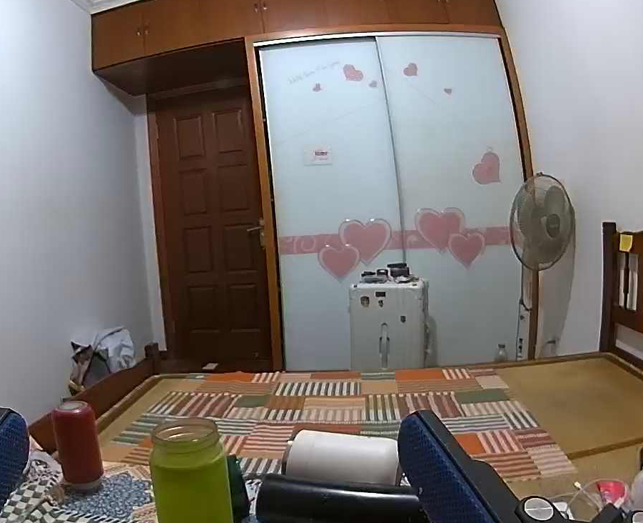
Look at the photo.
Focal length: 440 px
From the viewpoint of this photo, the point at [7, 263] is 1.53 m away.
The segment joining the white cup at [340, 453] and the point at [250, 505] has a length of 0.13 m.
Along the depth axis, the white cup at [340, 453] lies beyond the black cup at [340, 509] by 0.08 m.
